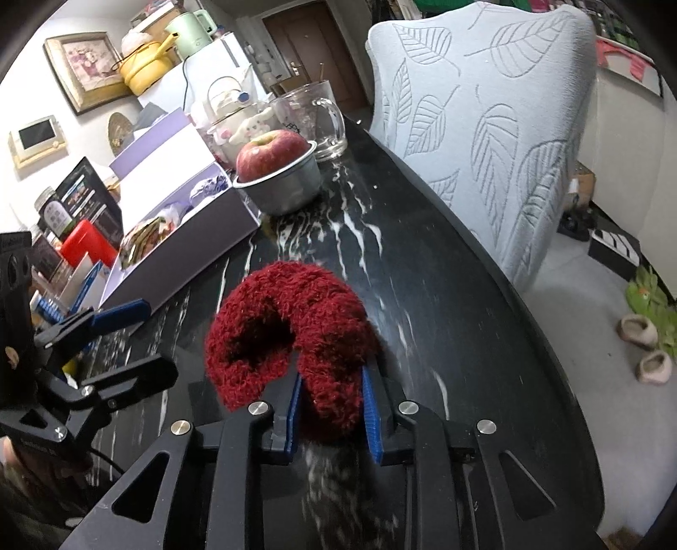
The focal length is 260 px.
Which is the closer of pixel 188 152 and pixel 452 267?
pixel 452 267

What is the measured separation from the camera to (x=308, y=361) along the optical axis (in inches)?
3.83

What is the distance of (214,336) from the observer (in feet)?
0.411

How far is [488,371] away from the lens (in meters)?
0.109

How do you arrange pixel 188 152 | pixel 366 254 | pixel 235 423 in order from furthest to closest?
1. pixel 188 152
2. pixel 366 254
3. pixel 235 423

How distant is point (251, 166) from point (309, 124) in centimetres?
12.5

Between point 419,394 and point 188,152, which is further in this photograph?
point 188,152

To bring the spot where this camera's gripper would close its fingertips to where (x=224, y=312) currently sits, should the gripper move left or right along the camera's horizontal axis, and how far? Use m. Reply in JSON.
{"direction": "left", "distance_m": 0.057}

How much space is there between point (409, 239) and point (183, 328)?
8.41 inches

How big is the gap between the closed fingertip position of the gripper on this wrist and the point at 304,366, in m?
0.035

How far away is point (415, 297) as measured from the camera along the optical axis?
0.152 m

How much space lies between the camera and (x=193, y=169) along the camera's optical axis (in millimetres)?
383

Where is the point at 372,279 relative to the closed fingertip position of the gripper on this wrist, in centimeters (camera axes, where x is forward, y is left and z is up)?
(4.3, -2.5, 4.3)

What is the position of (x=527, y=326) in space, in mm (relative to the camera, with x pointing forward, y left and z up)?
(113, -107, -21)

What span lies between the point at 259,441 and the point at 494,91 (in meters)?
0.365

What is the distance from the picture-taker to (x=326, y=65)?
8.543ft

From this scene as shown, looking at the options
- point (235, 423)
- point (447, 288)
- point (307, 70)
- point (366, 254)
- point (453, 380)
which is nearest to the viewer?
point (235, 423)

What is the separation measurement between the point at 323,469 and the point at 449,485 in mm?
84

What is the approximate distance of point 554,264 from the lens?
8.56 inches

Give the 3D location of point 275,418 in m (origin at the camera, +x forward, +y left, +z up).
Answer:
(0.074, 0.018, -0.041)

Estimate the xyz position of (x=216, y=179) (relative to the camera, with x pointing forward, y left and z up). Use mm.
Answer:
(314, 163, 152)

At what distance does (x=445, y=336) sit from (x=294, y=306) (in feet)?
0.268

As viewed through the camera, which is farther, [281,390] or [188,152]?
[188,152]

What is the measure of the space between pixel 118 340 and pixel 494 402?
0.405 metres

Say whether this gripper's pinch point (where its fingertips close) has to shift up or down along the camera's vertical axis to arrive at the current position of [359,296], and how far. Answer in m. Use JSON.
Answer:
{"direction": "up", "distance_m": 0.032}

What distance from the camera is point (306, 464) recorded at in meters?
0.112

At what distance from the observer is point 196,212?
230mm
